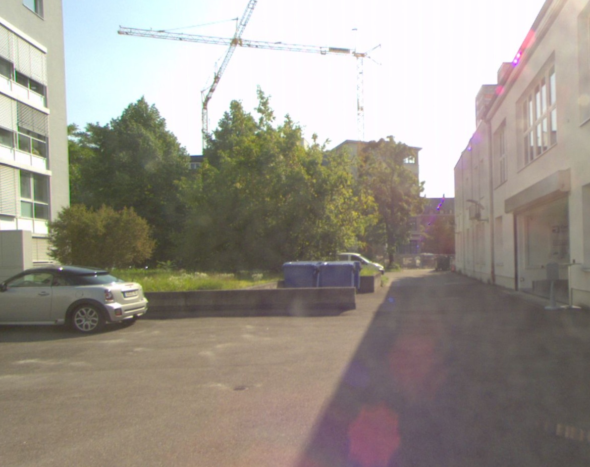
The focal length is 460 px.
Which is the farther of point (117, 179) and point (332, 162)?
point (117, 179)

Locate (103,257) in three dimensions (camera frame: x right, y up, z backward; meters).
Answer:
(-7.79, -1.14, -22.65)

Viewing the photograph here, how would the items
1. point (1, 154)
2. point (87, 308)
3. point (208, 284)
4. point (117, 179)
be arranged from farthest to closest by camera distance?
point (117, 179)
point (1, 154)
point (208, 284)
point (87, 308)

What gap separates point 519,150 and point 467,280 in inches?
447

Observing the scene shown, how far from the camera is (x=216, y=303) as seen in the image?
41.6 ft

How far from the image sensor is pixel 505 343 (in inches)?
289

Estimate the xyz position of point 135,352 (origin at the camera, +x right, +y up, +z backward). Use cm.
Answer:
(-270, -217, -917)

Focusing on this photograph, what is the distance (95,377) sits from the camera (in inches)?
293

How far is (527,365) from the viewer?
587cm

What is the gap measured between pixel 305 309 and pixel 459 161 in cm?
2619

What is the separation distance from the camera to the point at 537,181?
549 inches

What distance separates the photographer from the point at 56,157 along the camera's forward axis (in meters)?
27.7

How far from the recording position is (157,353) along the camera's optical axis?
29.2 ft

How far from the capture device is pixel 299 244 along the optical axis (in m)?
22.8

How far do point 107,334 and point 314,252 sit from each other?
504 inches

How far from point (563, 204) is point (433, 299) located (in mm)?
5877

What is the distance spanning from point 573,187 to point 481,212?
1418 cm

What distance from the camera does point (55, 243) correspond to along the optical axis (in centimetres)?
2263

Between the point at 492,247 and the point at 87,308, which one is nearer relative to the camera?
the point at 87,308

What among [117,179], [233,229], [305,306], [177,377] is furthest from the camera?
[117,179]

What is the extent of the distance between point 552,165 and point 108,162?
3162 centimetres

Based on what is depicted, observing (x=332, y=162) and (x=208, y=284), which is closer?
(x=208, y=284)

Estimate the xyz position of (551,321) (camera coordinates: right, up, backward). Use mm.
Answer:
(5803, -1967, -9228)
